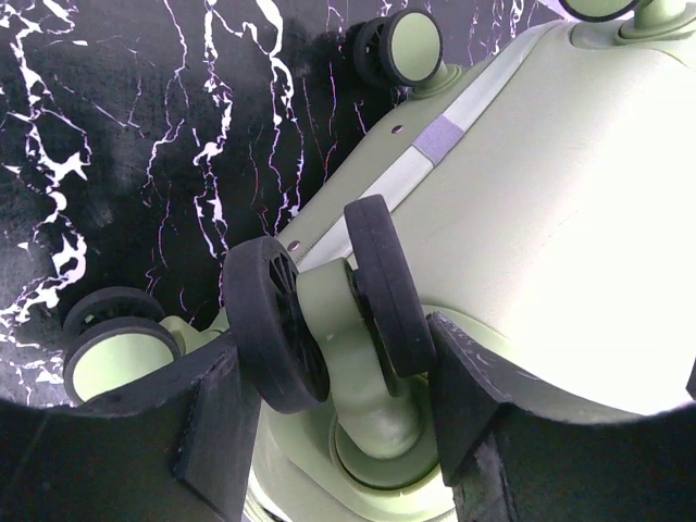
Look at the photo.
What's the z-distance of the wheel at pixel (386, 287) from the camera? Approximately 0.107 m.
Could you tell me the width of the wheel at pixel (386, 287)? Close to 0.013 m.
